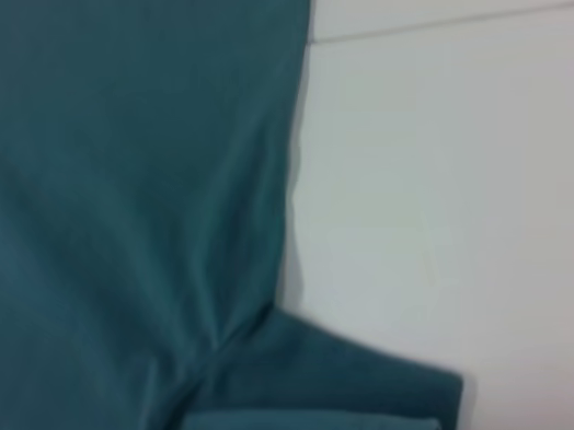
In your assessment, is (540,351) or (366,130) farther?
(366,130)

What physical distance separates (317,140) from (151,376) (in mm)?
133

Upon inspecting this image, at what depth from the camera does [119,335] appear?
0.915ft

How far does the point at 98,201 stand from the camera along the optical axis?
0.329 metres

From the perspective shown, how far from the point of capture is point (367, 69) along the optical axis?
33.8 centimetres

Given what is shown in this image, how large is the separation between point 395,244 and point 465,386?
6.5 centimetres

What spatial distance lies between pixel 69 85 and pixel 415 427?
0.273 m

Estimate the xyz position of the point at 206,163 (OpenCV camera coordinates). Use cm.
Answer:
(-4.0, -2.5, 32.6)

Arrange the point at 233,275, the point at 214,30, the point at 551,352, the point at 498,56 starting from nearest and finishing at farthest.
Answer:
the point at 551,352 → the point at 233,275 → the point at 498,56 → the point at 214,30

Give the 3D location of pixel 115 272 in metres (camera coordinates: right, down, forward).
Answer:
(-0.078, 0.026, 0.302)

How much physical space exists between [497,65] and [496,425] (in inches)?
6.75

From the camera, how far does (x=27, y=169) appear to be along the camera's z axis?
354mm

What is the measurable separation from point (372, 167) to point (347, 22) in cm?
10.2

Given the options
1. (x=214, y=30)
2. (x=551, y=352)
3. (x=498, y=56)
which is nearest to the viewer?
(x=551, y=352)

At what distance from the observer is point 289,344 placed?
10.35 inches

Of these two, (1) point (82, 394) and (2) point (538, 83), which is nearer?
(1) point (82, 394)

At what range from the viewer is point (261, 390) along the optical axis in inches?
10.10

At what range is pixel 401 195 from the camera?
11.49 inches

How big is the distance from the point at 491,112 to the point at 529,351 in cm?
11.5

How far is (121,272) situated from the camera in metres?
0.301

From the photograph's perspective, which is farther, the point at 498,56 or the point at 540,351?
the point at 498,56

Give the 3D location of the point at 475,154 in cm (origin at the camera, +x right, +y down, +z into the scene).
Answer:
(8.4, -2.7, 29.4)

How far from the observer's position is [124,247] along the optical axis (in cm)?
31.0
